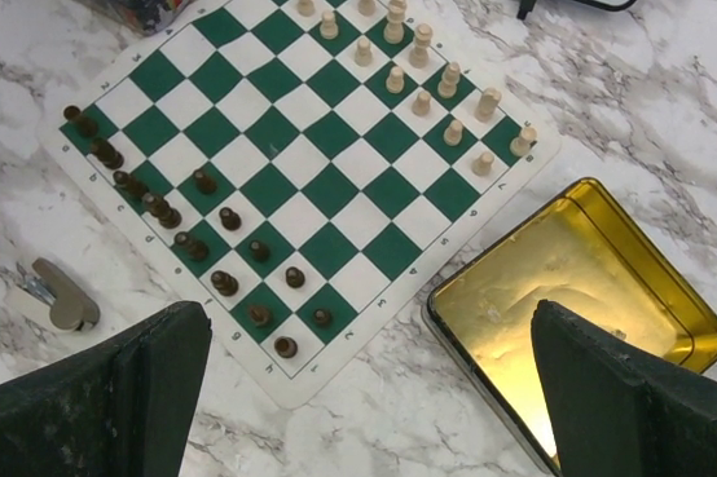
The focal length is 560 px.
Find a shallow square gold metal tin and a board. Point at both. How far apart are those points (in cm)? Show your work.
Shallow square gold metal tin: at (576, 257), depth: about 47.8 cm
Board: at (237, 96), depth: about 49.8 cm
Gap in the image plane: about 32.7 cm
Depth gap = 49.8 - 47.8 = 2.0 cm
Straight-line distance = sqrt(gap in the image plane^2 + depth gap^2) = sqrt(32.7^2 + 2.0^2) = 32.8 cm
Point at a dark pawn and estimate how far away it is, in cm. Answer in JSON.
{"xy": [104, 153], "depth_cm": 45.2}
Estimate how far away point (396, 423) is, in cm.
43.9
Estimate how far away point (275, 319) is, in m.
0.452
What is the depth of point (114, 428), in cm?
9.9
